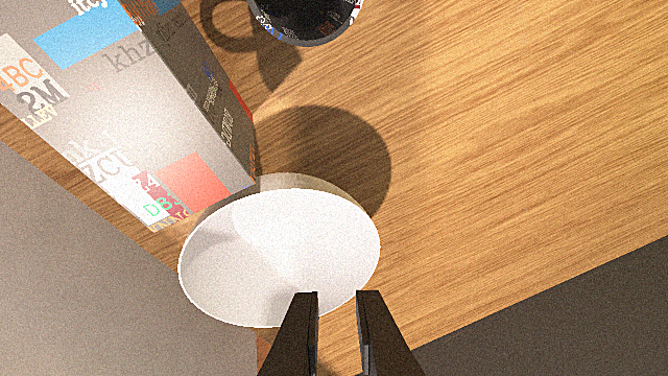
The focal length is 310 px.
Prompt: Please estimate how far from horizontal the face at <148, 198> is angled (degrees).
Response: 0

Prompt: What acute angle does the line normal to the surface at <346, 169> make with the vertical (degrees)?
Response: 0

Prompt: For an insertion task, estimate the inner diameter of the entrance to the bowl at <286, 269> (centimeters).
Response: 22

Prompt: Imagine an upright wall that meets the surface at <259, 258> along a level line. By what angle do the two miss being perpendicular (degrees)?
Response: 50

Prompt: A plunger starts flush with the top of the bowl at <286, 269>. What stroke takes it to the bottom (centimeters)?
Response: 9

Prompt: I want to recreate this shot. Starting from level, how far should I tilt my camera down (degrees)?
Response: 52

